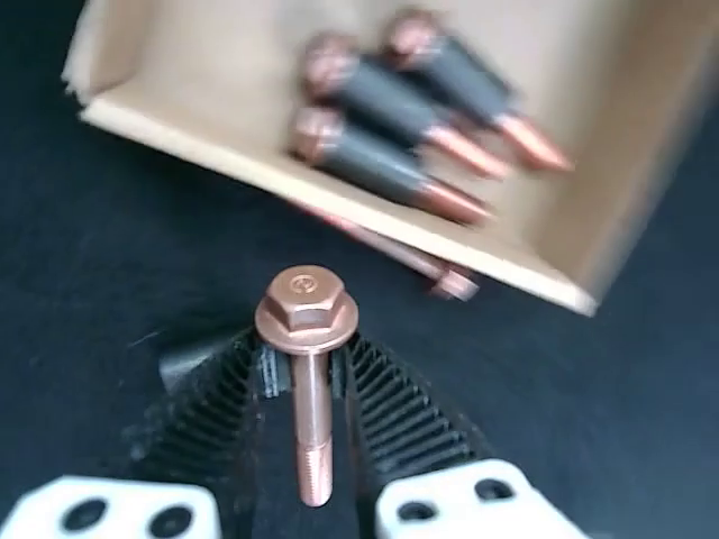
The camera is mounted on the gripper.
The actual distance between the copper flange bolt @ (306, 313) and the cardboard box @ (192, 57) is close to 8.3 cm.
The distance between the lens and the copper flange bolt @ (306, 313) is 11.4 cm.
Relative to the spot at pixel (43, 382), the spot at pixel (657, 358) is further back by 2.9 cm.
